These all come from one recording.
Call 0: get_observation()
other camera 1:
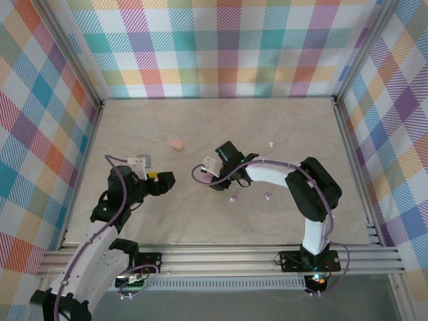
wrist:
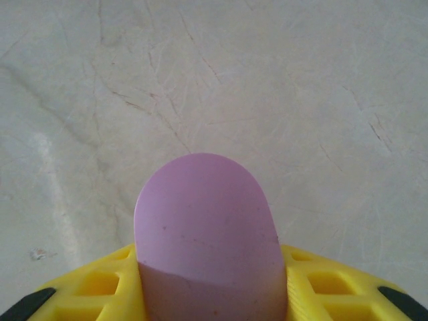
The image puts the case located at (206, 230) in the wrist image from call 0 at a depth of 7.2 centimeters.
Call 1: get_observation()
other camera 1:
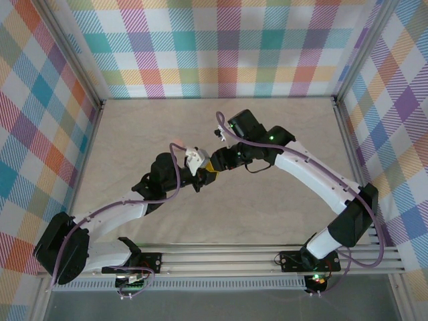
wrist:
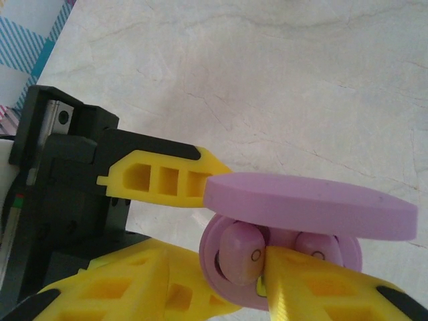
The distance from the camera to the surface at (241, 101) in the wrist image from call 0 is 12.9 centimeters.
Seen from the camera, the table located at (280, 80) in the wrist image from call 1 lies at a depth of 31.9 centimeters.
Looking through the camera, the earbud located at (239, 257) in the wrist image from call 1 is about 8.7 centimeters away.
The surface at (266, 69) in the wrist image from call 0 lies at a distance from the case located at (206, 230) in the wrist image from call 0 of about 9.3 centimeters.
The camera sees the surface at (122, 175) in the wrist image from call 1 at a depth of 9.9 centimeters.
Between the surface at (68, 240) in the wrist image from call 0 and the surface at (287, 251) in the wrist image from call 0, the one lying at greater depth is the surface at (68, 240) in the wrist image from call 0.
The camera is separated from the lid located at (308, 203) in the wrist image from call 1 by 6.0 centimeters.
